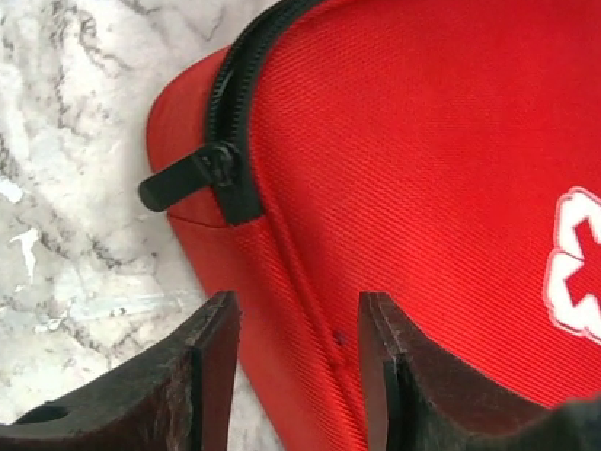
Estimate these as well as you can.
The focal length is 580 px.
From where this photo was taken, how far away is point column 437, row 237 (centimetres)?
18.3cm.
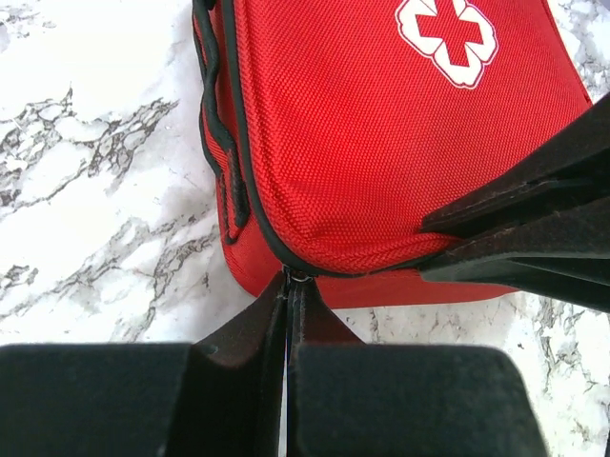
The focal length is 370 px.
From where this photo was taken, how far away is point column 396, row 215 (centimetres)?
13.9cm.
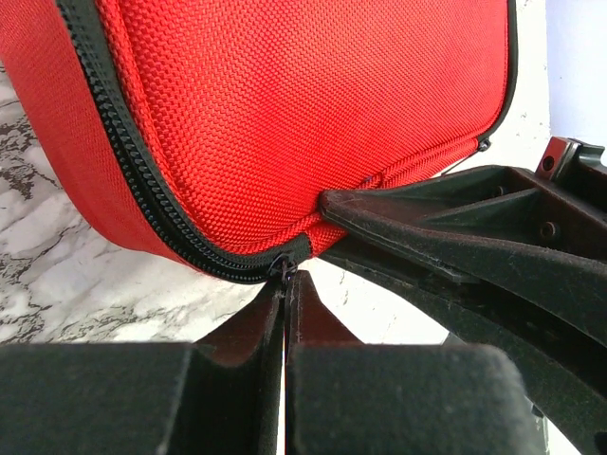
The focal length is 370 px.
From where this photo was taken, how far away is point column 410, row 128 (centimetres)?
17.0cm.
